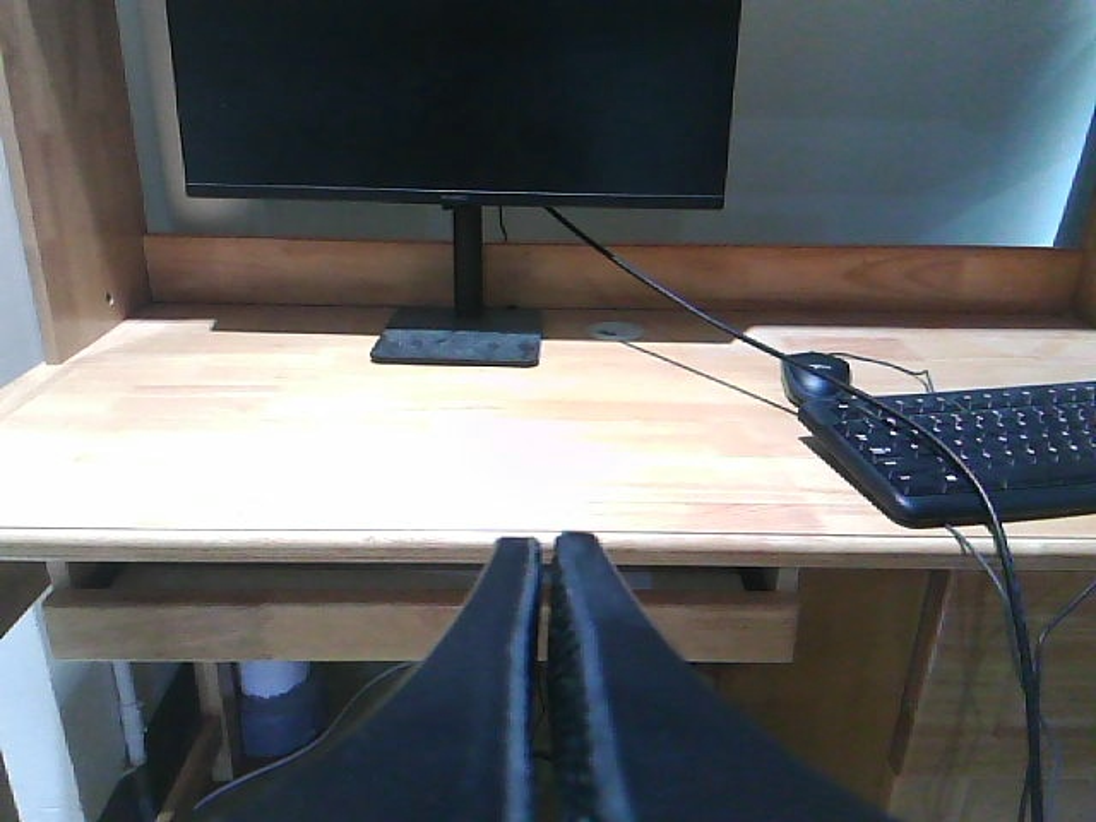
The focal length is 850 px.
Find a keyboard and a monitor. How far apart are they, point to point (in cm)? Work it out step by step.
Keyboard: pixel (976, 449), depth: about 62.9 cm
Monitor: pixel (454, 95), depth: about 81.9 cm
Offset in the image plane: about 51.8 cm
Depth offset = 81.9 - 62.9 = 19.0 cm
Straight-line distance = sqrt(offset in the image plane^2 + depth offset^2) = sqrt(51.8^2 + 19.0^2) = 55.2 cm
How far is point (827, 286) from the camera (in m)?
1.042
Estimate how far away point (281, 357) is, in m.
0.853
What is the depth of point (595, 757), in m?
0.069
